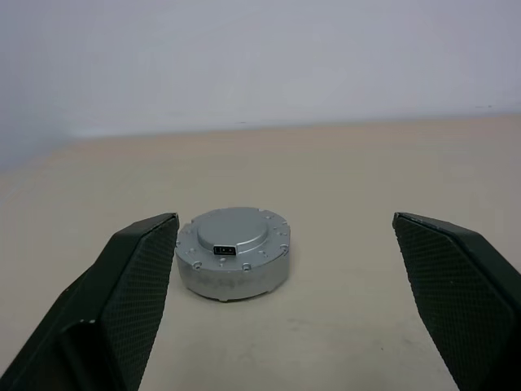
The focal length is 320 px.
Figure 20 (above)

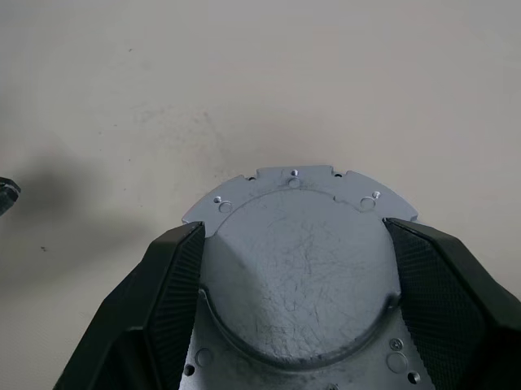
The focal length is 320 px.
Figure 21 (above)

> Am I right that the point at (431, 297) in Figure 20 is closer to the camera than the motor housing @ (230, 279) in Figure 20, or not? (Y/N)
Y.
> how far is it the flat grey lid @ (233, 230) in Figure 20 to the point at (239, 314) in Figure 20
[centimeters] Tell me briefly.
Close to 5.9 centimeters.
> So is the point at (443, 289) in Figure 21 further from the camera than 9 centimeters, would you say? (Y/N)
N.
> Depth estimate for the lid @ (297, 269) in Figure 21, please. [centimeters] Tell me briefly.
I'd estimate 9.0 centimeters.
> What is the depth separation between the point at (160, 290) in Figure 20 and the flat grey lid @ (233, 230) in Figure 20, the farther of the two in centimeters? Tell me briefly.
Just about 14.6 centimeters.
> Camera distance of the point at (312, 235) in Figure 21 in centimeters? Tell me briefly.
It's 9.7 centimeters away.
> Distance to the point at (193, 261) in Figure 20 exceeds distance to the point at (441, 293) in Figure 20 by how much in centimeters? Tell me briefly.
I'd say 13.2 centimeters.
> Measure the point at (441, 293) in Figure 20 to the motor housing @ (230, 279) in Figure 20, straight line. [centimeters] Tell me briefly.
About 14.3 centimeters apart.
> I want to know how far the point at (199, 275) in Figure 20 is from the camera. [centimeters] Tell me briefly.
The depth is 20.6 centimeters.
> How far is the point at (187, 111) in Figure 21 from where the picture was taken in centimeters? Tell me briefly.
Depth: 20.8 centimeters.
